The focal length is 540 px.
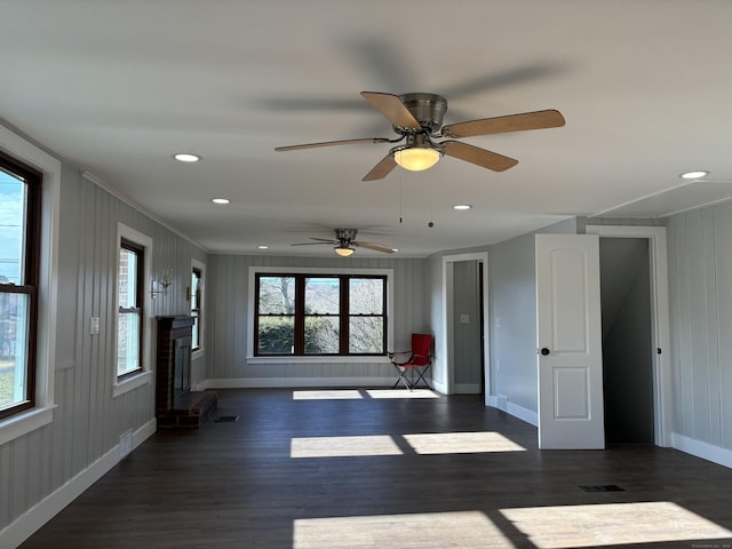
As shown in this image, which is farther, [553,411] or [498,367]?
[498,367]

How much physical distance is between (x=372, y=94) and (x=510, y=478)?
11.3 ft

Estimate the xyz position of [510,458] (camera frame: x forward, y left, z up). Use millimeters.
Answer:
(4895, -1308, -1660)

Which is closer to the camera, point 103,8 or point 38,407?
point 103,8

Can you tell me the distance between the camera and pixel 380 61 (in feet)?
7.11

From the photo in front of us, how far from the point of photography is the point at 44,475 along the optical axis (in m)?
3.34

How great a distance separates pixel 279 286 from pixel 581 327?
221 inches

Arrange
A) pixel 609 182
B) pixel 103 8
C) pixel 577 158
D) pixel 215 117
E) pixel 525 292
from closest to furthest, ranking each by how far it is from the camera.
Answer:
pixel 103 8, pixel 215 117, pixel 577 158, pixel 609 182, pixel 525 292

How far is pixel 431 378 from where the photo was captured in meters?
9.38

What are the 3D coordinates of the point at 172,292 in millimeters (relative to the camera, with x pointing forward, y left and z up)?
(6551, 2347, -215)

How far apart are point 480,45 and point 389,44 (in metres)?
0.35

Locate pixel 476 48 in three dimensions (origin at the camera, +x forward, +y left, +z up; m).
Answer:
(2.07, -0.42, 0.86)

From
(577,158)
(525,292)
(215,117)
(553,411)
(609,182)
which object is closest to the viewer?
(215,117)

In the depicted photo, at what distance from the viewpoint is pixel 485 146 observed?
3.29 meters

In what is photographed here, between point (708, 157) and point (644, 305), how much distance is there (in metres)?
2.68

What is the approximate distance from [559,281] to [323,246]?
151 inches

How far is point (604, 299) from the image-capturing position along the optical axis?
6.31 metres

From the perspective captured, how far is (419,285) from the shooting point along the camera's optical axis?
9.82m

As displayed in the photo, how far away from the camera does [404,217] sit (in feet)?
19.0

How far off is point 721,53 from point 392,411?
18.9 ft

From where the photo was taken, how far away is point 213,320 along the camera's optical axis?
9.27 meters

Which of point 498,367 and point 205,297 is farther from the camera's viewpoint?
point 205,297

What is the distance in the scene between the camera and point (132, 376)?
513cm
